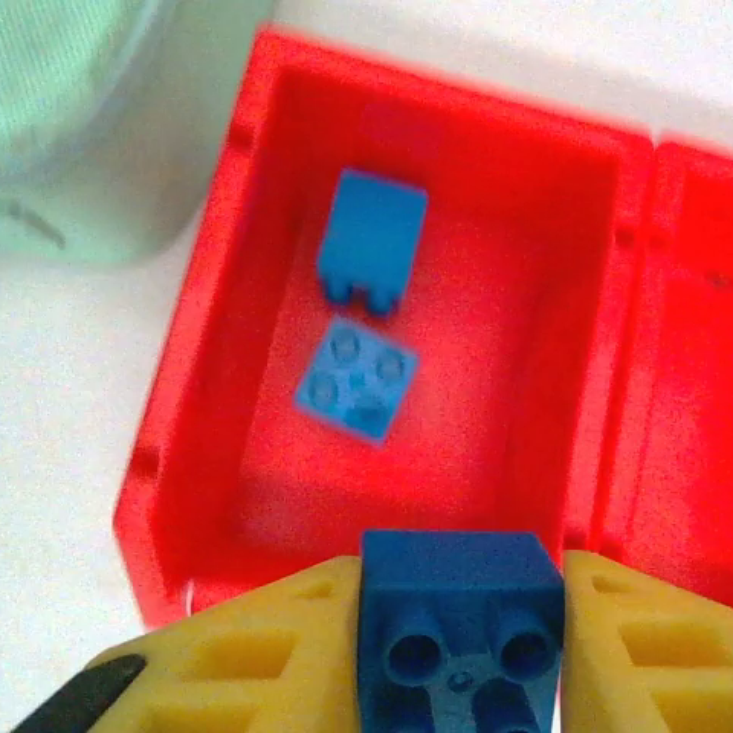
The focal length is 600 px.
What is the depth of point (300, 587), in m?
0.080
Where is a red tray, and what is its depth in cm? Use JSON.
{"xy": [675, 344], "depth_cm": 24.9}
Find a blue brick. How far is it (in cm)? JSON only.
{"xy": [356, 381], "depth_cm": 19.0}
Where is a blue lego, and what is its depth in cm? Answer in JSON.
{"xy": [461, 610], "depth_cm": 7.9}
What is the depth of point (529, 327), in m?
0.240
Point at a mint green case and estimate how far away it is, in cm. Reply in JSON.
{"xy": [92, 136], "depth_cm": 15.8}
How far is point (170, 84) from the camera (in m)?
0.184
